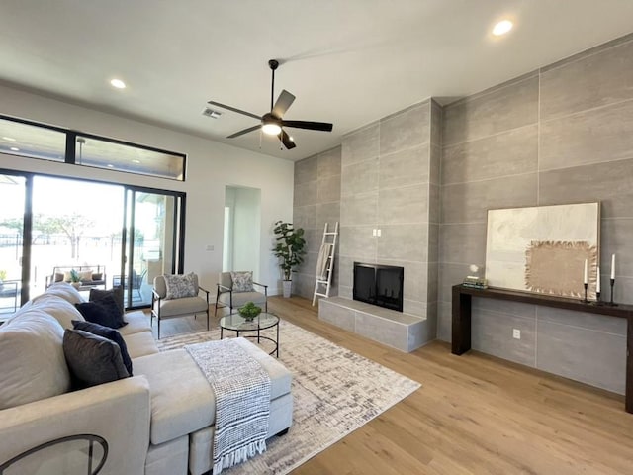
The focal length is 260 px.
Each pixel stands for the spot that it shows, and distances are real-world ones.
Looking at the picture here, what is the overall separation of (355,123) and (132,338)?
14.5ft

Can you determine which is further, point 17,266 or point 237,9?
point 17,266

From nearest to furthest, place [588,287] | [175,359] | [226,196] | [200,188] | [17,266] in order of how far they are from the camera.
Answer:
[175,359]
[588,287]
[17,266]
[200,188]
[226,196]

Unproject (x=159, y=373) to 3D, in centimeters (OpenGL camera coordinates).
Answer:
(-110, -96, -186)

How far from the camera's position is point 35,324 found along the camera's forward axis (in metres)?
1.56

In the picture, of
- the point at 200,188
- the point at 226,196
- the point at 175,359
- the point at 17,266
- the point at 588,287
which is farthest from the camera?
the point at 226,196

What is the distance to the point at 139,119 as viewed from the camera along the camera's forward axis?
470cm

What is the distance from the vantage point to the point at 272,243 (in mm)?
6719

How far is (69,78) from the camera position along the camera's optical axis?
3.50 meters

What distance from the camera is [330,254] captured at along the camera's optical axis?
581 cm

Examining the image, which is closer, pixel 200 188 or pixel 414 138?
pixel 414 138

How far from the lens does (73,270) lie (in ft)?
14.5

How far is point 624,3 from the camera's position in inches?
88.7

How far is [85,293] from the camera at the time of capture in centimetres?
447

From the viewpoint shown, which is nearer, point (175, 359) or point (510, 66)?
point (175, 359)

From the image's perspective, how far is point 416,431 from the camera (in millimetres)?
2074

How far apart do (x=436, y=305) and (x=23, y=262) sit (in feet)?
20.4

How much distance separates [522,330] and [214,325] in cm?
431

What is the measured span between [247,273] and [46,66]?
149 inches

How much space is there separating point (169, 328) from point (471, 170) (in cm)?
505

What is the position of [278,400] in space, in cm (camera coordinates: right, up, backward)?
(-28, -119, -193)

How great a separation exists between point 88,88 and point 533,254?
6235 mm

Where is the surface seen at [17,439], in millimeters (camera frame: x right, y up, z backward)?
(-1259, -851, -1114)
